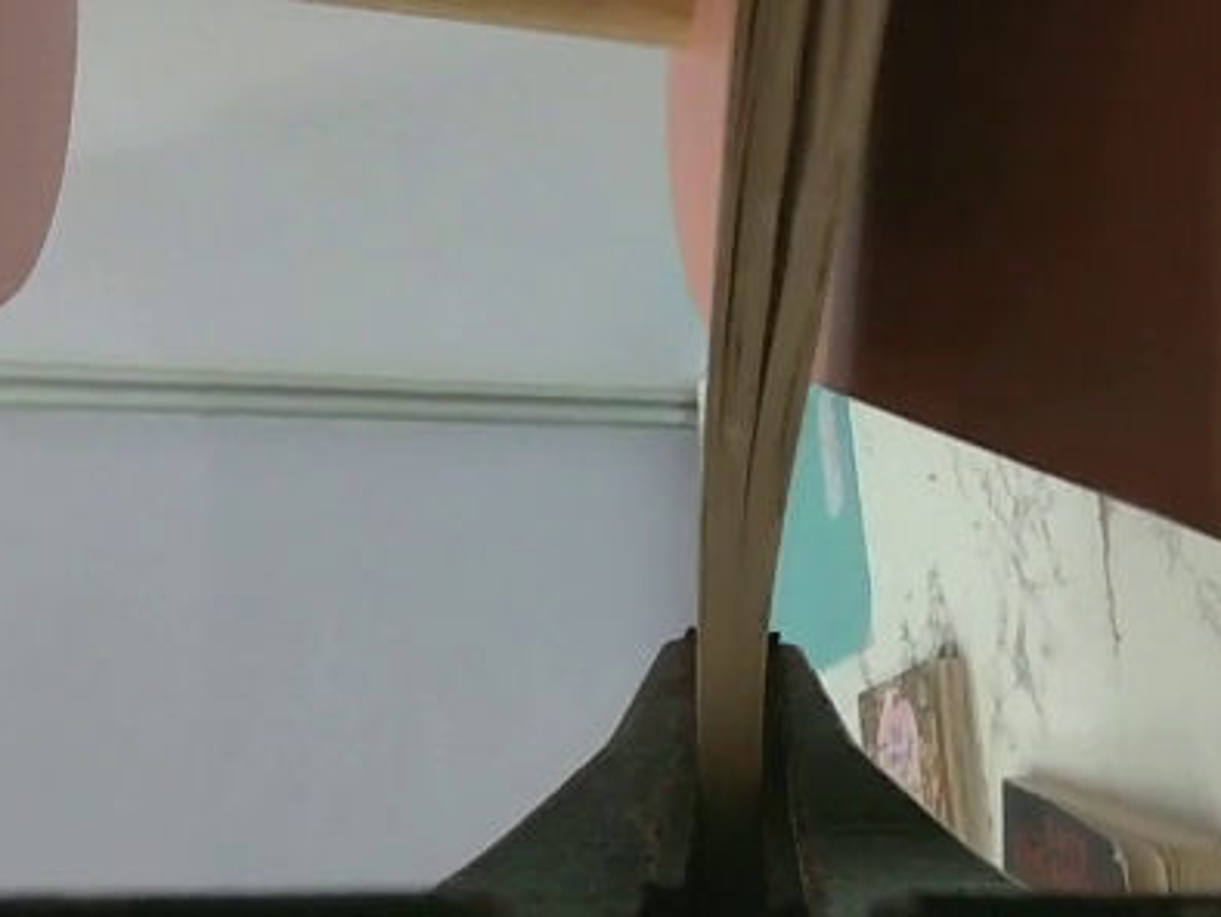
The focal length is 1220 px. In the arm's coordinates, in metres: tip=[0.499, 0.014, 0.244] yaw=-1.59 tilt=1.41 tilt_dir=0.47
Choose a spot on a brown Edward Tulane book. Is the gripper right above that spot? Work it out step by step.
Brown Edward Tulane book: at (1073, 838)
Going straight down, the gripper lands at: (997, 670)
Gap right in the image ≈ -0.257 m, after correcting for the viewing angle (in raw pixels, the point is right of the landing spot)
Gap up in the image ≈ -0.047 m
Image right, in the arm's axes = (cos(yaw), sin(yaw)) = (cos(-1.59), sin(-1.59)) = (-0.019, -1.000)
Image up, in the arm's axes = (-sin(yaw), cos(yaw)) = (1.000, -0.019)
Move = gap right × image right + gap up × image up = -0.257 × (-0.019, -1.000) + (-0.047) × (1.000, -0.019) = (-0.042, 0.258) m
New position = tip + move = (0.499, 0.014) + (-0.042, 0.258) = (0.457, 0.272) m
Distance to move = √((-0.042)² + 0.258²) = 0.261 m
Lined up (within 0.02 m)? 0.261 ≥ 0.02, so no
